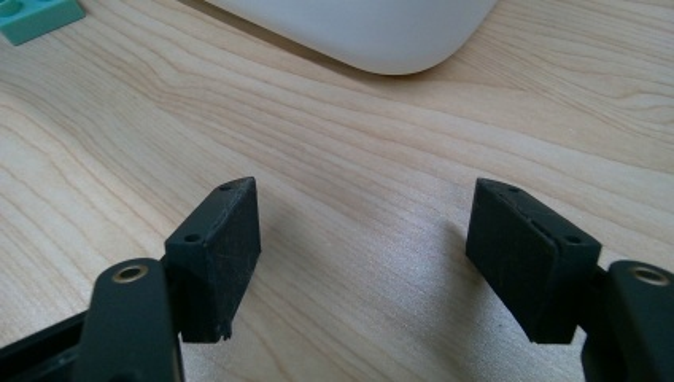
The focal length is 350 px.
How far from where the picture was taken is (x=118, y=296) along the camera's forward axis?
0.05m

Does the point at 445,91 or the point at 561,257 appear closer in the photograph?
the point at 561,257

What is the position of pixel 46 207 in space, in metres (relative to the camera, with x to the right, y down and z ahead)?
(-0.094, 0.006, 0.111)

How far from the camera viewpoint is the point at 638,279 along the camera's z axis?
0.06m

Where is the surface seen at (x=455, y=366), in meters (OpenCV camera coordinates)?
(0.031, 0.046, 0.090)

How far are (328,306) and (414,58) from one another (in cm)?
8.9

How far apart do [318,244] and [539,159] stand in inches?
3.27

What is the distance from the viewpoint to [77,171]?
0.12m

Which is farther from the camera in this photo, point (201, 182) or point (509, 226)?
point (201, 182)

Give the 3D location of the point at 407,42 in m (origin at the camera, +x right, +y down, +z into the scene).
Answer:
(0.025, -0.051, 0.119)

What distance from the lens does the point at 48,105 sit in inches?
5.21

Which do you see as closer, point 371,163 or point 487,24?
point 371,163

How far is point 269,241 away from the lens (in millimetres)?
106

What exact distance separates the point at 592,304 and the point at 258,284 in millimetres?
79

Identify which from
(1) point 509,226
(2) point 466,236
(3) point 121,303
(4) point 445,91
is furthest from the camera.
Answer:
(4) point 445,91

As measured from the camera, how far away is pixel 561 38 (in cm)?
15.2

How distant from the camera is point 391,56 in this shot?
12.2cm

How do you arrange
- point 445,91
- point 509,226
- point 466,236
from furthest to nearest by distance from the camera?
point 445,91 > point 466,236 > point 509,226

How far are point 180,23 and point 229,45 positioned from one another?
0.03 m

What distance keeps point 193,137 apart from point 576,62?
0.16 m

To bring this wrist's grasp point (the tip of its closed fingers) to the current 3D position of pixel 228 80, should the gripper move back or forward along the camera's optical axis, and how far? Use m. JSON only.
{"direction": "forward", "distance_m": 0.027}

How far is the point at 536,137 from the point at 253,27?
126 millimetres

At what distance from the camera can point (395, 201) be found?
0.371 feet

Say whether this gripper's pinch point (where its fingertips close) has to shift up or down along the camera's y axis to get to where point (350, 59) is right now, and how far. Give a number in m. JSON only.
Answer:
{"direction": "up", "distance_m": 0.055}

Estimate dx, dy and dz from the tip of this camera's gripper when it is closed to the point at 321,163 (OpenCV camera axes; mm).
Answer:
(-14, -16, 8)

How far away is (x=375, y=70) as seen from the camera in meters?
0.13

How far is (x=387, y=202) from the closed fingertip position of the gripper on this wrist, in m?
0.008
